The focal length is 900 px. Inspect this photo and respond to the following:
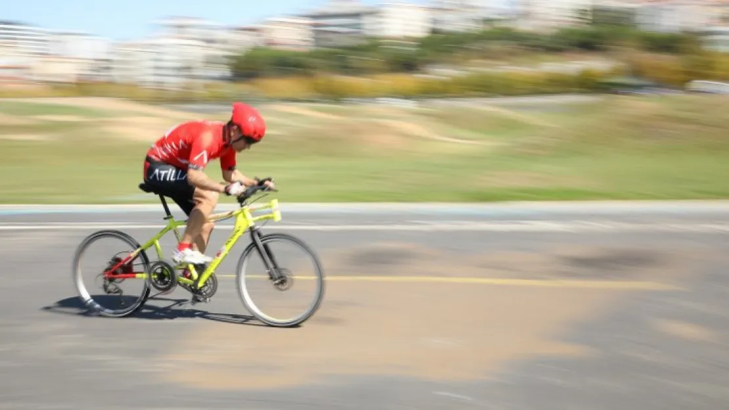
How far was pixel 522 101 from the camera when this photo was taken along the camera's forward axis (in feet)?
111

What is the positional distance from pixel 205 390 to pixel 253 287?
5.18ft

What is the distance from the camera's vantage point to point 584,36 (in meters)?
56.3

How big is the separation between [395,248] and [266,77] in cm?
4940

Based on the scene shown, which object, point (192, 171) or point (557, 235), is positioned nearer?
point (192, 171)

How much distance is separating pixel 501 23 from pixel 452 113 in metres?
44.0

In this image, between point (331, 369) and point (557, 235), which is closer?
point (331, 369)

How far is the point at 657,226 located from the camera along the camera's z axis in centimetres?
1121

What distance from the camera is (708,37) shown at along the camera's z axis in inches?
1788

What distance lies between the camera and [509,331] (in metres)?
6.40

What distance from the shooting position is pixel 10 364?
5.81 meters

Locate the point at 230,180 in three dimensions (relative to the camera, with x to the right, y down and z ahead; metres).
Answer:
(-1.03, -0.19, 6.95)

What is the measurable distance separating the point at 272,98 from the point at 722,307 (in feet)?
111

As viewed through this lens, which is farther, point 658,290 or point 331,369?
point 658,290

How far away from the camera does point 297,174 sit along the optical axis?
18.4 metres

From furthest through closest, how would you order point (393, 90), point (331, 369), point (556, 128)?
point (393, 90)
point (556, 128)
point (331, 369)

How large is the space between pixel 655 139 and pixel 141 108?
19337mm

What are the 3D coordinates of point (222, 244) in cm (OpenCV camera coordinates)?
(-161, 45, 1017)

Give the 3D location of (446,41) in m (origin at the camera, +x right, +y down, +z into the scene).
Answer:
(5.68, -11.35, 62.38)

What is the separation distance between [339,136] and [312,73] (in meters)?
31.0

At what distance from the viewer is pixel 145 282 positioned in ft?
23.0

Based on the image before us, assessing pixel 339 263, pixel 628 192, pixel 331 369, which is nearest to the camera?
pixel 331 369

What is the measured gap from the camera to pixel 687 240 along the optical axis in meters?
10.2
